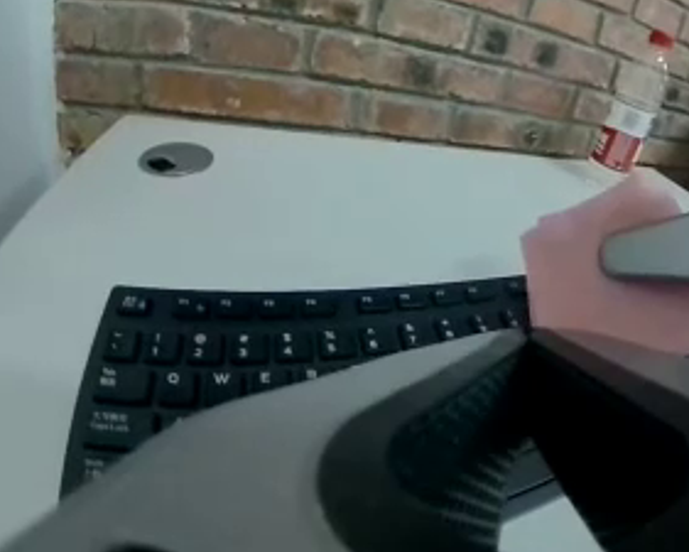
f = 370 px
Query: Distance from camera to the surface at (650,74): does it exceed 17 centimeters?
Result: Yes
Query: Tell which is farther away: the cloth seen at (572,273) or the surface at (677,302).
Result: the cloth seen at (572,273)
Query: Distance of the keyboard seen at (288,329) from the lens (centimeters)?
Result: Roughly 19.2 centimeters from the viewpoint.
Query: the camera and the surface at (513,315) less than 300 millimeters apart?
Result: Yes
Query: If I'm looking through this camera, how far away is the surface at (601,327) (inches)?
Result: Approximately 6.7 inches.
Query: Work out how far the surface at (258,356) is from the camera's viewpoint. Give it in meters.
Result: Looks like 0.181 meters.
